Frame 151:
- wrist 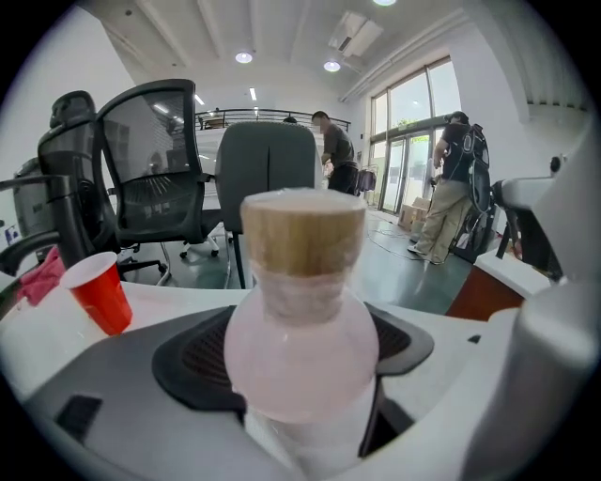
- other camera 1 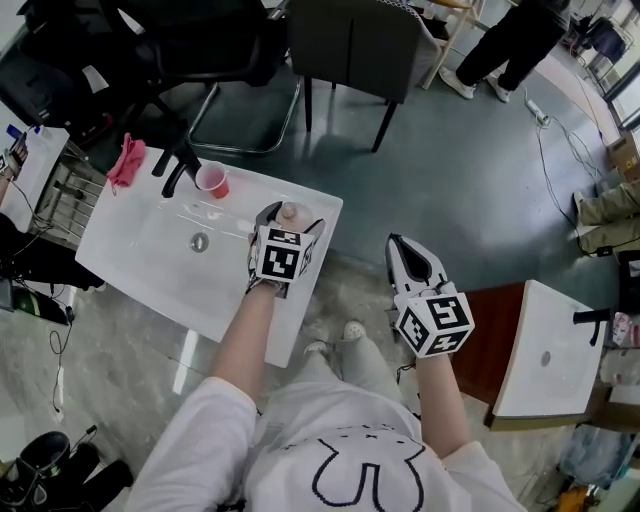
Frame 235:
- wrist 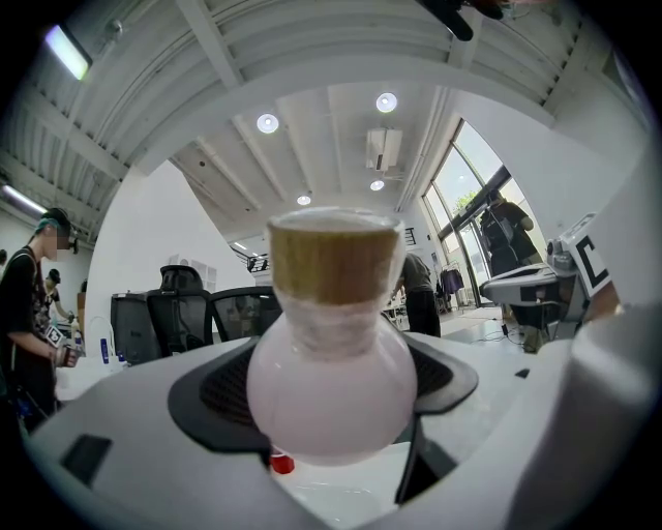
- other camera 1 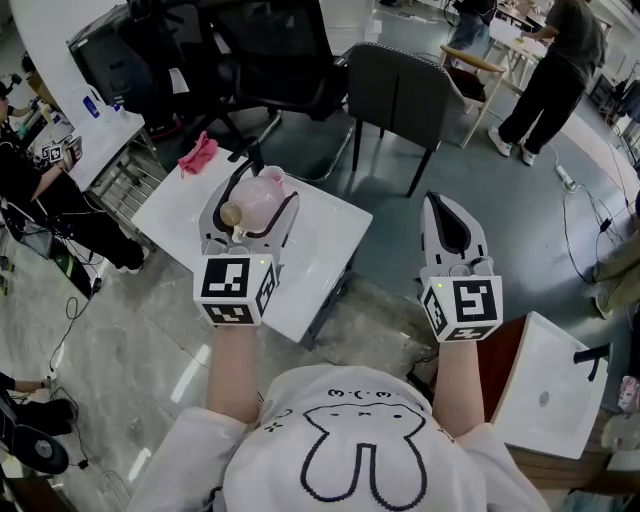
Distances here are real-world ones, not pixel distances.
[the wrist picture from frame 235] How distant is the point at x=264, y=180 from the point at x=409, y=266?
6.134 m
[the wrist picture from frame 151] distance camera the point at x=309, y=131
0.413 m
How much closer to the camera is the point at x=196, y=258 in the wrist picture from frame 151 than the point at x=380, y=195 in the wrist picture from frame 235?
5.539 m
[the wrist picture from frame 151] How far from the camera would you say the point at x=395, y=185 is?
3.840 m
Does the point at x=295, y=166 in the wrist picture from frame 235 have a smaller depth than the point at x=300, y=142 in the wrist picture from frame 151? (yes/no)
No
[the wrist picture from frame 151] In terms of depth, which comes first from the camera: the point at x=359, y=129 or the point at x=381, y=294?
The point at x=381, y=294
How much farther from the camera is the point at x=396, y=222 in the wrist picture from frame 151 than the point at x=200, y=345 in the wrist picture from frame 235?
2.370 m
